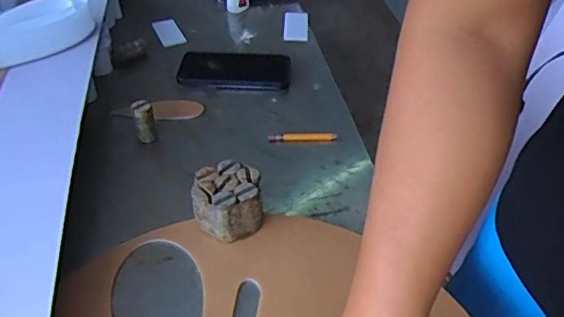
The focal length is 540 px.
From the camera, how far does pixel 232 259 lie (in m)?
0.549

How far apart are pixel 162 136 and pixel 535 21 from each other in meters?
0.475

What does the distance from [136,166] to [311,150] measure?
21.9 cm

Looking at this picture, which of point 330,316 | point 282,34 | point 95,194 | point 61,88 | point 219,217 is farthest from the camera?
point 282,34

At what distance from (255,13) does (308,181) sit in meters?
0.456

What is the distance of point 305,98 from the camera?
2.520 feet

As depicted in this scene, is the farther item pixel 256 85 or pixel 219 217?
pixel 256 85

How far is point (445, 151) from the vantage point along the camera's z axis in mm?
343

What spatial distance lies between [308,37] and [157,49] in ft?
0.793

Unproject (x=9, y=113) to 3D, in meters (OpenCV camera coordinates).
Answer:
(-0.336, -0.056, 0.667)

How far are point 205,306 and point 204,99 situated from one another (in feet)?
1.106

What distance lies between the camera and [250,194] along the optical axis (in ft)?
1.797

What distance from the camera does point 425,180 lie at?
1.147 ft

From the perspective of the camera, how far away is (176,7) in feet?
3.197

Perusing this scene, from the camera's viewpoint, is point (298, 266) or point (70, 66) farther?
point (70, 66)

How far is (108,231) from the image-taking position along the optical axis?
582 mm

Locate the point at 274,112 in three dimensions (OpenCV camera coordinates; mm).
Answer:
(-11, -63, 740)

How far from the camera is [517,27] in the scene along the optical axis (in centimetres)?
34.3

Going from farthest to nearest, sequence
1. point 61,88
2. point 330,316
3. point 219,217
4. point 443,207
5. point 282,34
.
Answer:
point 282,34
point 61,88
point 219,217
point 330,316
point 443,207

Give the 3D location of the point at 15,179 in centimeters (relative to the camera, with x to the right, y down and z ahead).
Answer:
(-30.0, 2.4, 61.0)

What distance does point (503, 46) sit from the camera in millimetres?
349

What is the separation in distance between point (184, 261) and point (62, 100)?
30.9 centimetres

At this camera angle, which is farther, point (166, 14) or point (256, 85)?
point (166, 14)
